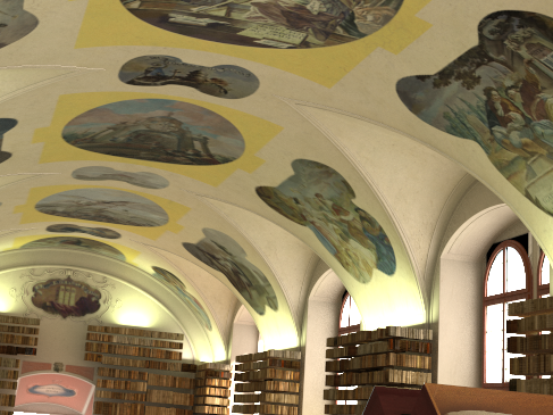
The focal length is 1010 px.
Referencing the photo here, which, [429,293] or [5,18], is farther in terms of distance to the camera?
[429,293]

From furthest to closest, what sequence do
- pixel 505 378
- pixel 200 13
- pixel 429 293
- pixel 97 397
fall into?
pixel 97 397 → pixel 429 293 → pixel 505 378 → pixel 200 13

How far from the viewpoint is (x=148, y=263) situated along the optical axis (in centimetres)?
3485

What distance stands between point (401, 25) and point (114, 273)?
78.0ft

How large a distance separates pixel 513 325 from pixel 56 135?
10.1 meters

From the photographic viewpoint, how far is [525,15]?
12581mm

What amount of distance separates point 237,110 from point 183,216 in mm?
9137

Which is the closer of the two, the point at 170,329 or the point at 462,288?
the point at 462,288

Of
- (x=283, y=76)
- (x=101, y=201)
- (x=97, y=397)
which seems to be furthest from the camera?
(x=97, y=397)

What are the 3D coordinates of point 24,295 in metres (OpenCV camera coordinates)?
(-8.83, 3.07, 34.83)

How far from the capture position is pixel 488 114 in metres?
14.9

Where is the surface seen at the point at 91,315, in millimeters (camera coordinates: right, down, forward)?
(-6560, 3826, 35446)

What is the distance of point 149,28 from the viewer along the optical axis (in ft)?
49.5

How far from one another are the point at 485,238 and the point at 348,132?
366 centimetres

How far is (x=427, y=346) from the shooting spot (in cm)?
1959

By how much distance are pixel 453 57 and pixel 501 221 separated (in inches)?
228

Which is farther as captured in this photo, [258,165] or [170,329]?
[170,329]

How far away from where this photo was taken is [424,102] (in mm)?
15694

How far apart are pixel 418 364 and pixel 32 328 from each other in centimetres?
1820

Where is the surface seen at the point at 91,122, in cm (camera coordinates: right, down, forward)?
(-370, -170, 1990)

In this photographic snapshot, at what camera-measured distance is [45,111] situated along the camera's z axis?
18.6m

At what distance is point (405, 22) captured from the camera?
45.3 ft

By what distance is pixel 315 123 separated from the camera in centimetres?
1816
